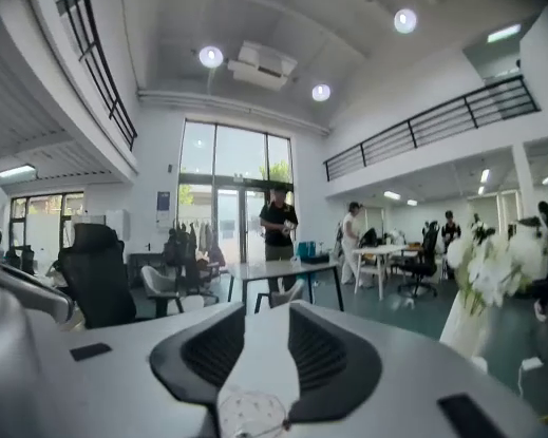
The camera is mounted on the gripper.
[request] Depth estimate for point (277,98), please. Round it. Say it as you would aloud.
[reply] Four hundred eighty-five centimetres
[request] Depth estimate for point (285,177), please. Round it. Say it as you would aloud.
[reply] Five hundred thirty-one centimetres
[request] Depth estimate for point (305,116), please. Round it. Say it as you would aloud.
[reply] Five hundred thirty-four centimetres
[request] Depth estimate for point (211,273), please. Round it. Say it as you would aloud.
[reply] Two hundred twenty-six centimetres
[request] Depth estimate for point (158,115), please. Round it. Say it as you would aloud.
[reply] Three hundred forty-one centimetres
